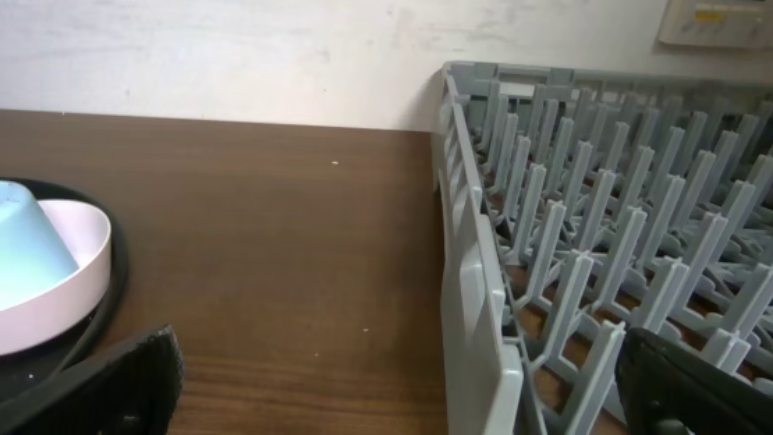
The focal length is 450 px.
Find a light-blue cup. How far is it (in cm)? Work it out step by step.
Location: (11, 258)
Edge pixels: (14, 183), (14, 304)
Size in the image = 304 - 183 = 121 px
Real size ≈ 7.4 cm
Depth = focal length * real size / size in the image = 450 * 7.4 / 121 = 27.5 cm
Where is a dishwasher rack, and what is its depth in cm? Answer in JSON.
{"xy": [695, 251], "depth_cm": 30.4}
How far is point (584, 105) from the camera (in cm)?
55.9
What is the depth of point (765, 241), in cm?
41.6
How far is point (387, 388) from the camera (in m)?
0.278
